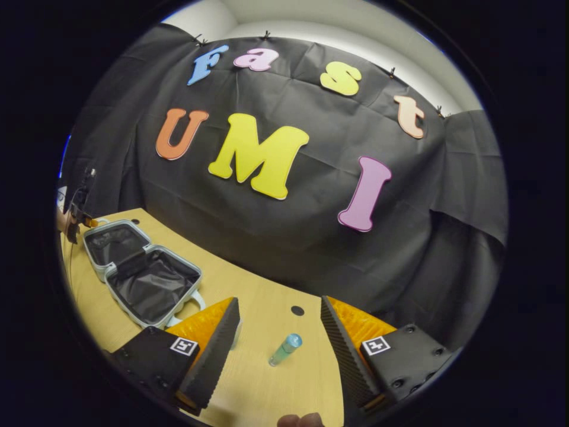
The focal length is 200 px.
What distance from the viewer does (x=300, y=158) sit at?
0.69 metres

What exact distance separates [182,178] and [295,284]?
737 mm

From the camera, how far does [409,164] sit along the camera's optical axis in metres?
0.67

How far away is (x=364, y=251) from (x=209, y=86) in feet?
3.77

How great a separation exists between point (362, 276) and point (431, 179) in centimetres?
61.6

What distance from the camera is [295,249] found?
0.73 meters

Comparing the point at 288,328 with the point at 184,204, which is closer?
the point at 288,328

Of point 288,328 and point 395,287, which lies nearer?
point 288,328

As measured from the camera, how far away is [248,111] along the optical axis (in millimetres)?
694

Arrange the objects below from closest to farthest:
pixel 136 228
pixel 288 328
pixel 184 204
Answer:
pixel 288 328 → pixel 136 228 → pixel 184 204

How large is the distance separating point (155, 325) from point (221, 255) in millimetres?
501

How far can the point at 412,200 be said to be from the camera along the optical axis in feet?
2.25

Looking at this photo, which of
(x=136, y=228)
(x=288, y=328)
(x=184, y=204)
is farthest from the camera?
(x=184, y=204)

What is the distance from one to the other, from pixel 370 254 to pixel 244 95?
0.97 m

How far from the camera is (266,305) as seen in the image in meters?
0.57

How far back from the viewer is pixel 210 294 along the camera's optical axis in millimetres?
521

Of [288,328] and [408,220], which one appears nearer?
[288,328]

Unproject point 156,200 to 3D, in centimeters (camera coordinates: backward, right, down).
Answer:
(-79.2, -65.1, -8.0)

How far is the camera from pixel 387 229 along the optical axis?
69.9 centimetres

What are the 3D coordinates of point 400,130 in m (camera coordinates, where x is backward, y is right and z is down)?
(-0.663, 0.534, -0.438)

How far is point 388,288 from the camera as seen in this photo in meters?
0.73

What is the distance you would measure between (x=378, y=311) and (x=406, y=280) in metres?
0.23

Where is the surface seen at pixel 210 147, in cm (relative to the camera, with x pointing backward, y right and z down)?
(-72.6, -32.2, -32.4)
